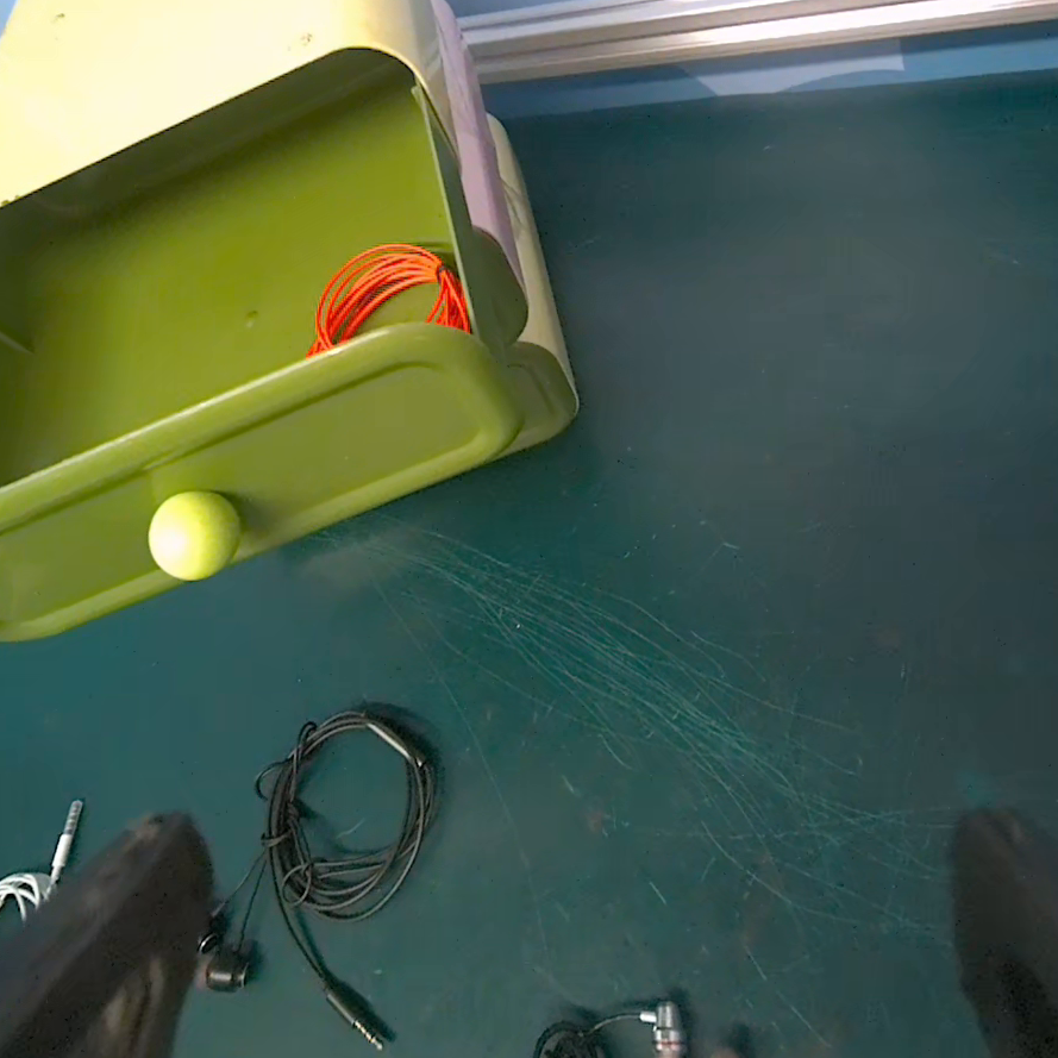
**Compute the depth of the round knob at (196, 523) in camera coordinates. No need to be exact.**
Around 23 centimeters.

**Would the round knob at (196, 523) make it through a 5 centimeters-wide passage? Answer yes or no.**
Yes.

